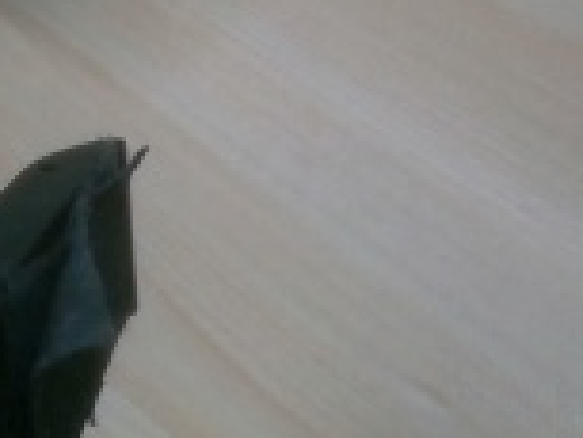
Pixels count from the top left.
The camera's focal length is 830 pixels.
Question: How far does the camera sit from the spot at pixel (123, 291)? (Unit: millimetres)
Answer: about 90 millimetres

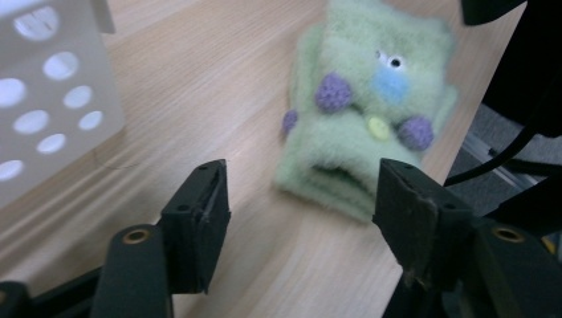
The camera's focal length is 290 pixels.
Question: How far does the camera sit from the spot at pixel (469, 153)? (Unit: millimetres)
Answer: about 1174 millimetres

